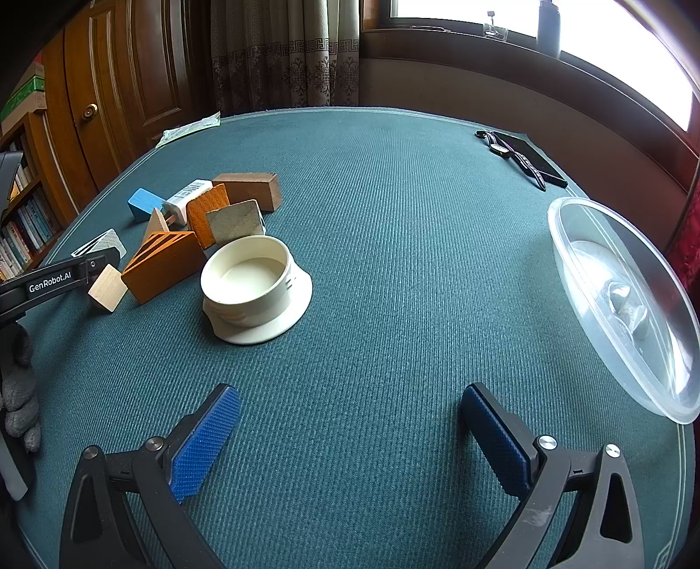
farther item, the dark phone at <535, 158> vs the spot at pixel <339, 538>: the dark phone at <535, 158>
the spot at pixel <340, 118> depth estimate: 38.9 cm
measured depth of the spot at pixel <202, 160>: 29.9 cm
